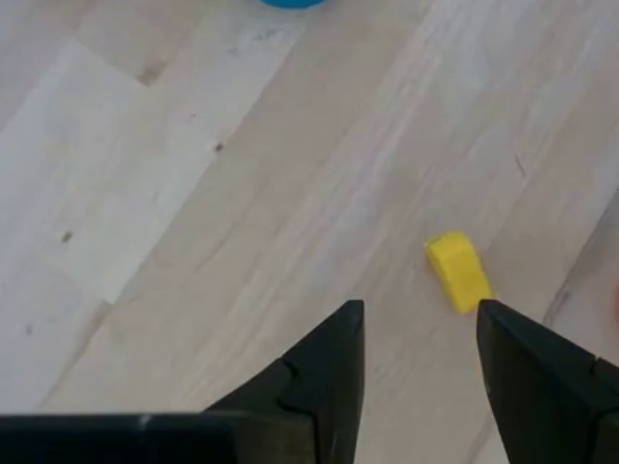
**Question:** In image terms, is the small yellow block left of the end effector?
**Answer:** no

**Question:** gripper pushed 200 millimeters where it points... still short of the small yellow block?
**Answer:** no

